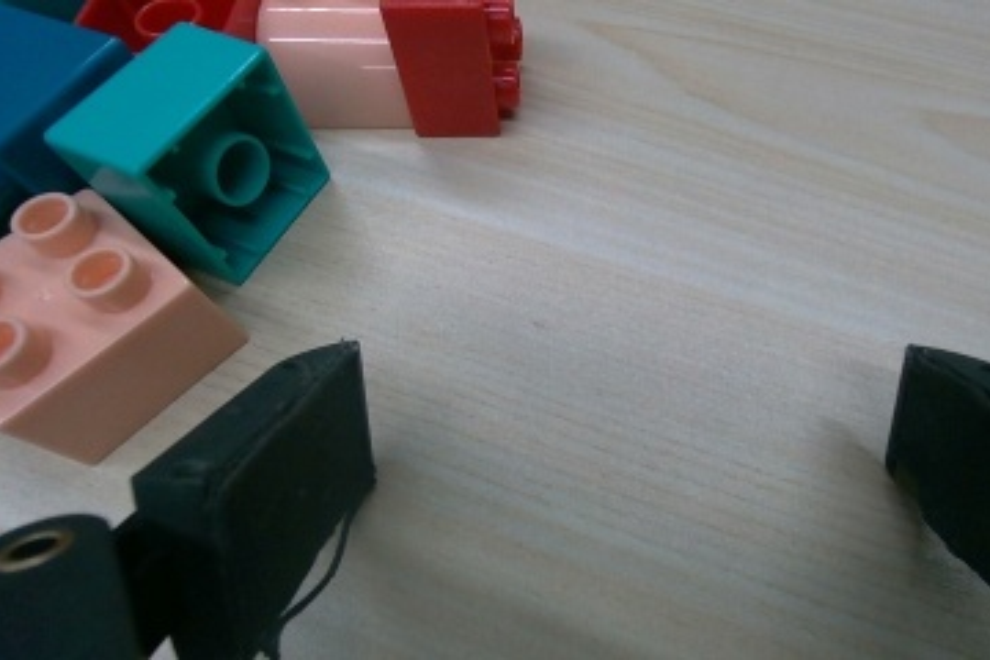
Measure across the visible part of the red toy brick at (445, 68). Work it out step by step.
Actual size: about 2.5 cm
Edge pixels: (400, 68), (518, 68)
Size in pixels = 518 - 400 = 118 px
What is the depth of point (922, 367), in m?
0.080
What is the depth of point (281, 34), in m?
0.124
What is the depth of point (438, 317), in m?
0.114
